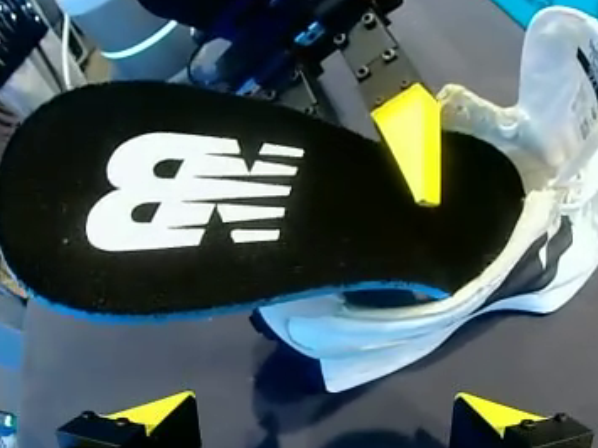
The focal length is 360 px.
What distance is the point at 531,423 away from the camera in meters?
0.067

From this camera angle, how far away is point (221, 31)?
5.81 inches

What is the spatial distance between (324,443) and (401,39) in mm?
436

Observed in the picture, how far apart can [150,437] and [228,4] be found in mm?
163

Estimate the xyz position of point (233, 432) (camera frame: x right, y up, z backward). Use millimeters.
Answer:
(-44, -129, -193)

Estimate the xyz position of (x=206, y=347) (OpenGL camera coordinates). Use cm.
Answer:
(-6.5, -8.3, -22.7)

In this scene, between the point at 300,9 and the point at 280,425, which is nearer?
the point at 300,9

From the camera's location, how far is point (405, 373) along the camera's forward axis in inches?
7.65

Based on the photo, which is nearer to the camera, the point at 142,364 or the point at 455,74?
the point at 142,364

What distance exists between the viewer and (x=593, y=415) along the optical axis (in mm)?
146

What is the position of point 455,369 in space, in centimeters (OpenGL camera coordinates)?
(9.6, -8.8, -18.8)

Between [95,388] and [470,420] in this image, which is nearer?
[470,420]

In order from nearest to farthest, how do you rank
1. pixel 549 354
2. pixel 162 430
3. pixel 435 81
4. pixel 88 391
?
pixel 162 430, pixel 549 354, pixel 88 391, pixel 435 81

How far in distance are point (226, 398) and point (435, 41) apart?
44.2 centimetres

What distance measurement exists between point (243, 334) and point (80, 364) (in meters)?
0.152

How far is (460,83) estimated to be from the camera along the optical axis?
1.078 feet

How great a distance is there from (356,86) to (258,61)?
216mm

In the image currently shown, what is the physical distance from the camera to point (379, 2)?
135 millimetres

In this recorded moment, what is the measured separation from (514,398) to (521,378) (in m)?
0.014

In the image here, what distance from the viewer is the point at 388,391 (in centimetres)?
19.0

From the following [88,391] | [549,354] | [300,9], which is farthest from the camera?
[88,391]

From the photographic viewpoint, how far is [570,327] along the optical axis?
183mm

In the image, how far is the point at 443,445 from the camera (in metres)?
0.165
